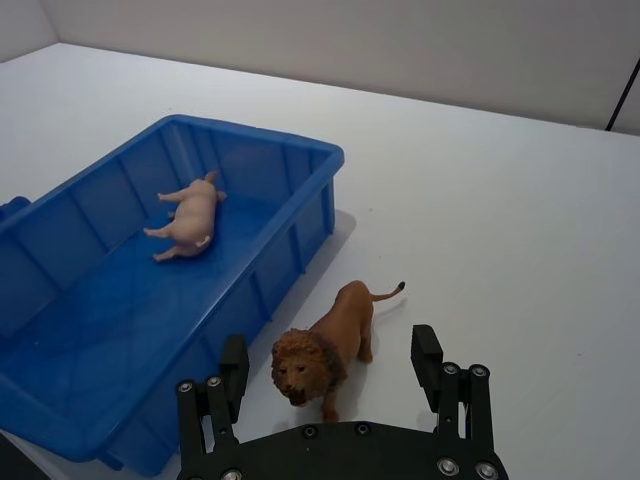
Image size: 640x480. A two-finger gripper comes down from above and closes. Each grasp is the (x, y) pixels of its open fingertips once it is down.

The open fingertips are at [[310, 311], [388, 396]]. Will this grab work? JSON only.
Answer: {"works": false, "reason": "slips"}

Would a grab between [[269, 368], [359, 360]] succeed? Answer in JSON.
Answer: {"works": true}

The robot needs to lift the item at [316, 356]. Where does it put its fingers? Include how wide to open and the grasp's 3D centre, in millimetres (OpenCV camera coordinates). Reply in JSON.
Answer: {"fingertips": [[266, 334], [363, 434]], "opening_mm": 72, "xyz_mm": [-4, 69, 194]}

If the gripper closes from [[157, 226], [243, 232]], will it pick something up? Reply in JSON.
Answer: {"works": true}

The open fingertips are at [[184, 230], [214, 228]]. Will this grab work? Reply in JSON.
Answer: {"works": false, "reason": "too_narrow"}

